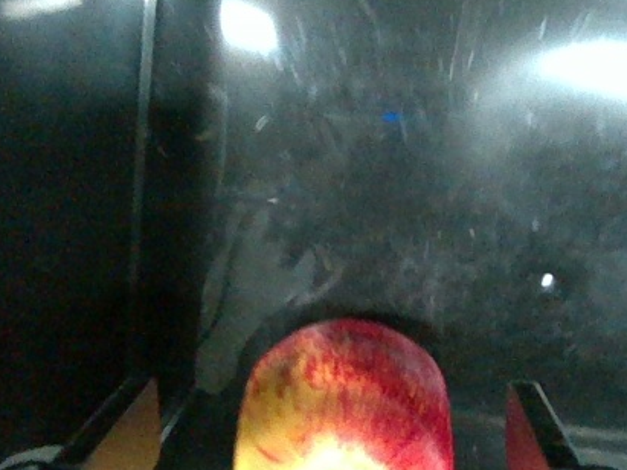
**Question:** Are my fingertips within 2.8 cm of the apple at (x=342, y=466)? Answer yes or no.
**Answer:** Yes.

